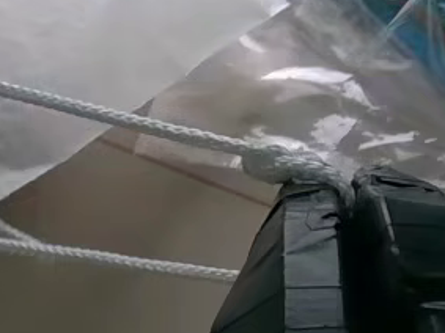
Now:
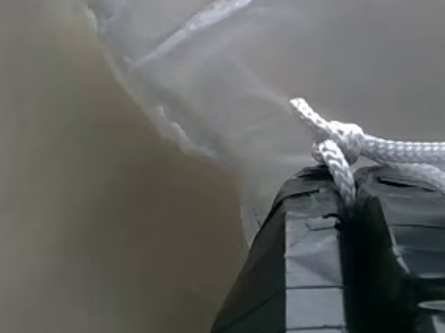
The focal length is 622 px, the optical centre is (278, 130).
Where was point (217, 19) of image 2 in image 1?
out of view
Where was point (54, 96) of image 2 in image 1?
out of view
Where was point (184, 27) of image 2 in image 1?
out of view
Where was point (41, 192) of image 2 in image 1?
out of view
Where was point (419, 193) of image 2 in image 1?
on the gripper
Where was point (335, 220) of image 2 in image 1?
on the gripper
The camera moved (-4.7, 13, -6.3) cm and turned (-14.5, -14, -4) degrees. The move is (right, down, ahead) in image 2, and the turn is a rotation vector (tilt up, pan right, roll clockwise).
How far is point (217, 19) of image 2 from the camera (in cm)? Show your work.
In image 1: out of view, so can't triangulate
Depth by eye ≈ 12.5 cm
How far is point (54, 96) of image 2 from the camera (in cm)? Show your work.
In image 1: out of view, so can't triangulate
Depth by eye ≈ 19.3 cm
